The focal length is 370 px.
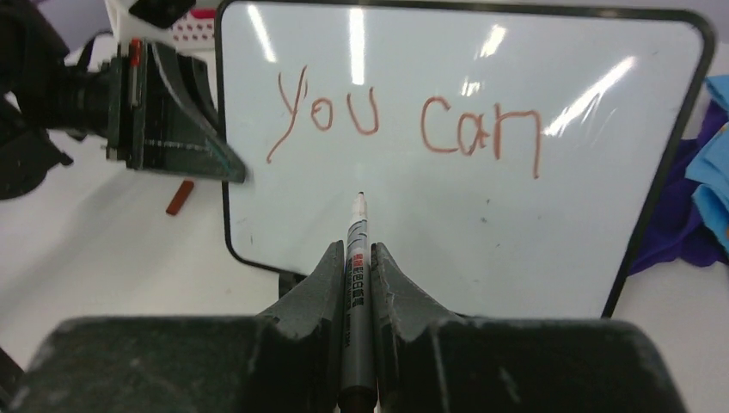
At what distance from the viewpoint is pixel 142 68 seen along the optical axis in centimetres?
27.4

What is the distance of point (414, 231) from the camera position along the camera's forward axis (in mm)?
265

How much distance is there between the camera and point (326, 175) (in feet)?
0.900

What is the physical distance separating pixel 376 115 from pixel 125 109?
0.633 ft

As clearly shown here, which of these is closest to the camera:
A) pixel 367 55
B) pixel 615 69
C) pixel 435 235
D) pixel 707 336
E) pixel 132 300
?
pixel 615 69

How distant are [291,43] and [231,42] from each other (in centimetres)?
4.9

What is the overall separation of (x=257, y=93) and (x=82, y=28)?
56.3cm

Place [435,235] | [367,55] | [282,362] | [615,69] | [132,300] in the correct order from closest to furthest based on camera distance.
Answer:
1. [282,362]
2. [615,69]
3. [367,55]
4. [435,235]
5. [132,300]

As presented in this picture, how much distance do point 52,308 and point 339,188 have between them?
1.002 ft

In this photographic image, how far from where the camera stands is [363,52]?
0.239 metres

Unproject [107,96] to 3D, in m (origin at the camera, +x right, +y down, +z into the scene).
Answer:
(-0.199, -0.087, 0.287)

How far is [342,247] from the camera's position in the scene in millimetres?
140

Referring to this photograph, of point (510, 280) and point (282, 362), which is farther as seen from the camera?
point (510, 280)

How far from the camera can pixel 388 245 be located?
27.5cm

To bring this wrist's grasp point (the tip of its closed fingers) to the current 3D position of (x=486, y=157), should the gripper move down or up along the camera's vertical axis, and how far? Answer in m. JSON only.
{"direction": "up", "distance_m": 0.048}

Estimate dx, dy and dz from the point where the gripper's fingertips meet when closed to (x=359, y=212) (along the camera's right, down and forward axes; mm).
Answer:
(0, -14, 34)

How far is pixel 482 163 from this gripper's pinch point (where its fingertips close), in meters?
0.124

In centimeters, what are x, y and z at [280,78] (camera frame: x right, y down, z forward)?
(-5.8, -9.2, 26.3)

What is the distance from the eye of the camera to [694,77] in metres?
0.188

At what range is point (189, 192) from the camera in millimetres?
406

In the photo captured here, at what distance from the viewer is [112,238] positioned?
1.261ft

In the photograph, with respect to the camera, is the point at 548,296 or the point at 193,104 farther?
the point at 193,104

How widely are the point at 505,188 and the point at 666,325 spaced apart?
0.614 feet

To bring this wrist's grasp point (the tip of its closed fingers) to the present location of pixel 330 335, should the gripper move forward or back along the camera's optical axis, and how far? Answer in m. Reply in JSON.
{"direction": "back", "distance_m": 0.077}

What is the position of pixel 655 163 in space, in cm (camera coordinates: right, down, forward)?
(16.3, -2.5, 20.5)

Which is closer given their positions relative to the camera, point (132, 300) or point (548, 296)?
point (548, 296)

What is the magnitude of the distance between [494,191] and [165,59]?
0.259 meters
